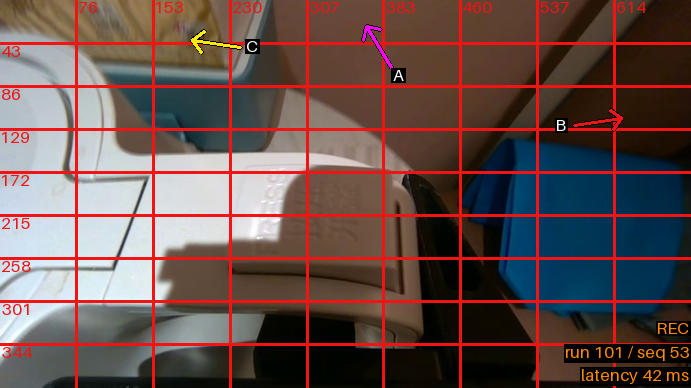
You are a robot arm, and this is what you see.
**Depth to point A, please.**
Roughly 38.2 centimetres.

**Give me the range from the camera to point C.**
Roughly 22.7 centimetres.

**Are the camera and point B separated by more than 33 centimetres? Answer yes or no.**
Yes.

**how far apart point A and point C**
Roughly 21.5 centimetres.

